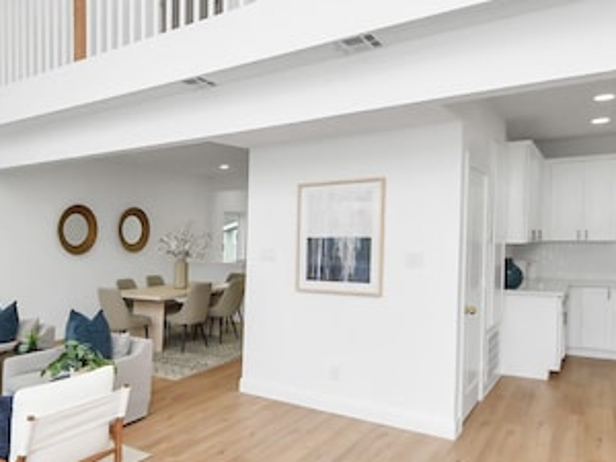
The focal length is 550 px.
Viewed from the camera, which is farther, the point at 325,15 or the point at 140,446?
the point at 140,446

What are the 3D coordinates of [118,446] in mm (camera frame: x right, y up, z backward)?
(-877, -979, -2478)

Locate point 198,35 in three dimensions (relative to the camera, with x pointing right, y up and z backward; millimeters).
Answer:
(-711, 1250, -3391)

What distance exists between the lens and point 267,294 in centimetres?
506

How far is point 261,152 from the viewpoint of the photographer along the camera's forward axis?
16.7ft

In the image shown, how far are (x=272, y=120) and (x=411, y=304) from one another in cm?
183

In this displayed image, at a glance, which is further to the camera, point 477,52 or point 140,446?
point 140,446

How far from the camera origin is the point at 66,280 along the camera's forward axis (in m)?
7.08

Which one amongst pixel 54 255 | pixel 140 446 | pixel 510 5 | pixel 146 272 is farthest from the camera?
pixel 146 272

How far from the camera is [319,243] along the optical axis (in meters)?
4.82

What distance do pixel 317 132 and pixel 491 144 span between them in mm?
1815

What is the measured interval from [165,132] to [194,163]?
4.10 metres

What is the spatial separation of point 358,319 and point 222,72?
2312 millimetres

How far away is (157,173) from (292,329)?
4.65m

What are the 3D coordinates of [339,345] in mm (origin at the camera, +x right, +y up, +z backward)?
(214, -930, -4753)

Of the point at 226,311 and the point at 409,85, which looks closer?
the point at 409,85

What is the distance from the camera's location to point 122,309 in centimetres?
631

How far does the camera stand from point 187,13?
18.8 feet

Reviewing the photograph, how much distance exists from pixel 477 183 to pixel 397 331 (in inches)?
54.9

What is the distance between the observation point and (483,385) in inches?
211

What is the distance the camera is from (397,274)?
4535mm

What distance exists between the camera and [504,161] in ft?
19.4

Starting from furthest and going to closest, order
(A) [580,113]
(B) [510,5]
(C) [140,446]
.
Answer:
(A) [580,113]
(C) [140,446]
(B) [510,5]
